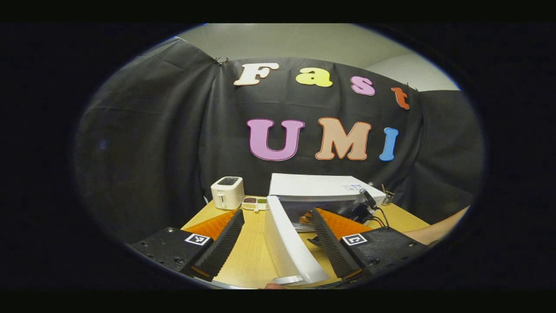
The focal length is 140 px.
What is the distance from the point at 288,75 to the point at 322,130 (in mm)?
375

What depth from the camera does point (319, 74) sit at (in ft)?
1.937

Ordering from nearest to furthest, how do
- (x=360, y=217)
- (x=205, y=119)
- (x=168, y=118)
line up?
1. (x=360, y=217)
2. (x=168, y=118)
3. (x=205, y=119)

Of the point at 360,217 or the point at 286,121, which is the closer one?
the point at 360,217

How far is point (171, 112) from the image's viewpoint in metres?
0.516

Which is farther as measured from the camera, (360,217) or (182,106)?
(182,106)

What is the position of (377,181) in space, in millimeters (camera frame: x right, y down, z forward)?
(592, 144, 668)

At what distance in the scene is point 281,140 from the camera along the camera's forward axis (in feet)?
2.304

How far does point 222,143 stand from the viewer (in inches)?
28.22

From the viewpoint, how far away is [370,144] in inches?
26.48

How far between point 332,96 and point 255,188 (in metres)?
0.731

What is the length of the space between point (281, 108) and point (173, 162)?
0.665m

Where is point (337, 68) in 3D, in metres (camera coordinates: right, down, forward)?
(0.340, -0.594, 0.574)

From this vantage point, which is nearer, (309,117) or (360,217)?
(360,217)

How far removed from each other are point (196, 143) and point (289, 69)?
2.351 feet

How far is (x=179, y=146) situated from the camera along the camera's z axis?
61.6 cm

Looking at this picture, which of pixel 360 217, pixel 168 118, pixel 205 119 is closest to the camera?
pixel 360 217

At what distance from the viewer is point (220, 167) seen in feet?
2.464

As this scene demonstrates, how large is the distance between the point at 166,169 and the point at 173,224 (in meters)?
0.400

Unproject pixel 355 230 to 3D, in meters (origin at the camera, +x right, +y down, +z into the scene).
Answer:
(0.062, 0.064, 0.085)

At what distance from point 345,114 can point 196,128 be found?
84.5cm

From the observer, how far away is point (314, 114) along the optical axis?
2.158 feet

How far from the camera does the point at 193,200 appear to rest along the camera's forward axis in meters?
0.754
